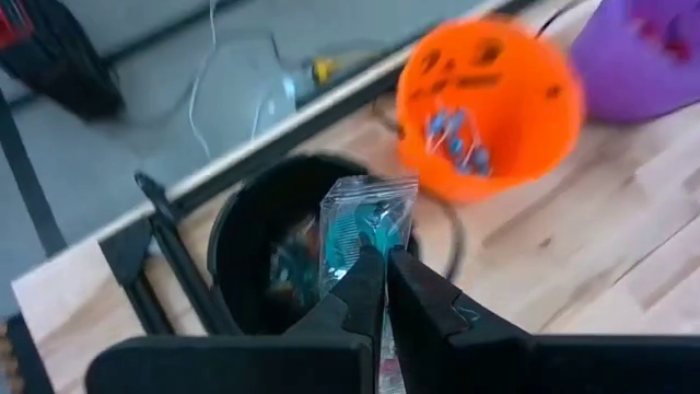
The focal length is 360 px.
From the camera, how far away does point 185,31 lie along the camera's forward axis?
1.49 metres

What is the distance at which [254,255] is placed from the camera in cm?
37.8

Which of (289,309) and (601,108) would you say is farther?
(601,108)

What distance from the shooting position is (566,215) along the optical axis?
1.451 ft

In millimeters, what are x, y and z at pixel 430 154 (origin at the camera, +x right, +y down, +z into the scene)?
(69, -40, 316)

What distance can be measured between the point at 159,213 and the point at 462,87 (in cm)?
39.8

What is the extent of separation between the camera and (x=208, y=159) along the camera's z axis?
1339mm

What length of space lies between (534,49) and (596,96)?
0.466 ft

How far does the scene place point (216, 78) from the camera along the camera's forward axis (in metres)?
1.43

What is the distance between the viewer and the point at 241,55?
1.46 meters

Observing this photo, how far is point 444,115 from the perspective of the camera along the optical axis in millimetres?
459

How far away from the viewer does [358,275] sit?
0.275 ft

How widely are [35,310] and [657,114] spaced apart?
76.4 centimetres

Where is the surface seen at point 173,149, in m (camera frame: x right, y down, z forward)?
(-0.688, -0.195, 1.349)

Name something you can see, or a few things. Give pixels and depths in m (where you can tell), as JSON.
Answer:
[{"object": "black bucket", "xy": [246, 257], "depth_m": 0.363}, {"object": "small clear-and-teal candy packet", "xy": [366, 219]}]

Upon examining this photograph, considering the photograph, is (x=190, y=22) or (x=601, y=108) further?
(x=190, y=22)

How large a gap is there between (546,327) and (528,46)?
0.31 m
